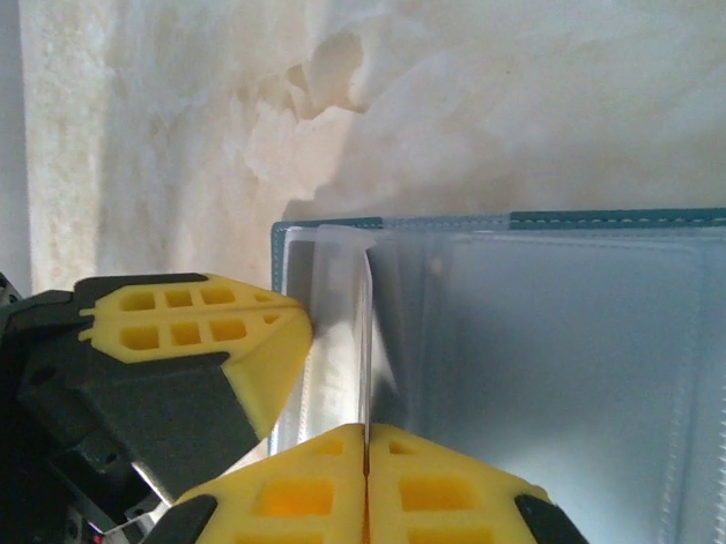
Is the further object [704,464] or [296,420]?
[296,420]

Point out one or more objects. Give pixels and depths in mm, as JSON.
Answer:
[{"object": "thin pale sheet", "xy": [367, 342], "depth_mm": 134}]

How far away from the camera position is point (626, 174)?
0.310 ft

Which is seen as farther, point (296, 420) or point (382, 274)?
point (296, 420)

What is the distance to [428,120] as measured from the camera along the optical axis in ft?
0.422

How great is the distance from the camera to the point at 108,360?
112mm

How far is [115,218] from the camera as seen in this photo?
0.320m

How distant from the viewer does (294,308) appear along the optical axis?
149 millimetres

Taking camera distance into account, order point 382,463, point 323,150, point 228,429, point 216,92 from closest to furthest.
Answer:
point 382,463 < point 228,429 < point 323,150 < point 216,92

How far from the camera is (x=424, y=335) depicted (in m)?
0.131

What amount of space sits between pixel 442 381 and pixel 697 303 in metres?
0.063

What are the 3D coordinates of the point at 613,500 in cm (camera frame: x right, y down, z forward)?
(5.2, 4.8, 9.4)

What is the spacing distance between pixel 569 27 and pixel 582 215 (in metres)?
0.042

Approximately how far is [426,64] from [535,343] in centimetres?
8.2

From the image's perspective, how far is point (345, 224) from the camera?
6.10 inches

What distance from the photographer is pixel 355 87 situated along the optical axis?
0.484 ft

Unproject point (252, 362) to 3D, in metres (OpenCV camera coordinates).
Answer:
(-0.030, 0.025, 0.124)

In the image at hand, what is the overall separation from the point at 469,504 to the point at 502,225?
0.227ft
